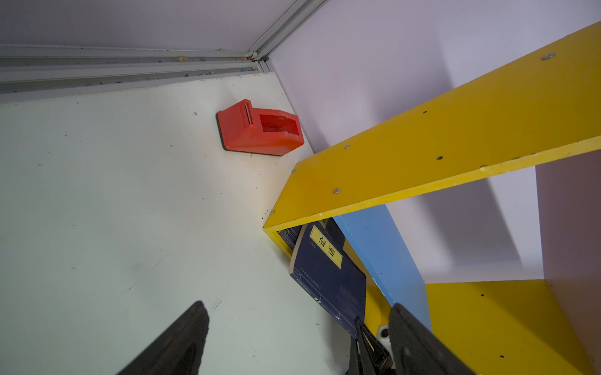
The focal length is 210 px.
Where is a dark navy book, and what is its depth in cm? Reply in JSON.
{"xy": [328, 270], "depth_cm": 37.5}
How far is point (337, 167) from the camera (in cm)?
36.8
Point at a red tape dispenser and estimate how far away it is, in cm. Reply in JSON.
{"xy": [260, 128], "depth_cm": 35.4}
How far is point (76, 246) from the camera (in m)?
0.19
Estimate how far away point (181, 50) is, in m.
0.38
